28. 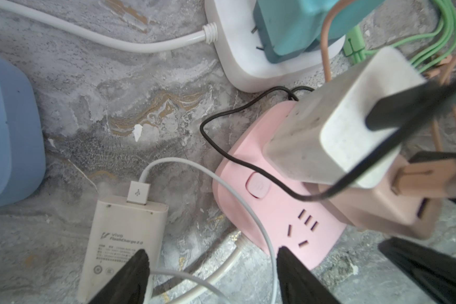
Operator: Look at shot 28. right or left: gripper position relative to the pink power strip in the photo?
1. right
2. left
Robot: 2
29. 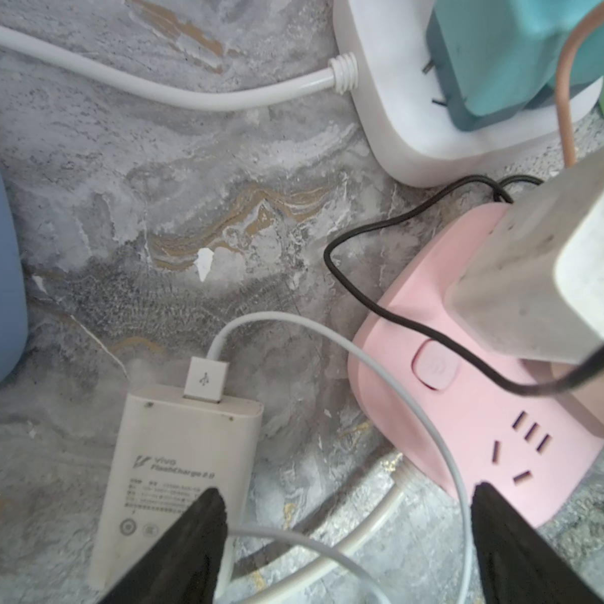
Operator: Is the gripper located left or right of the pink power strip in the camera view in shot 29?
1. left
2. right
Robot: 1
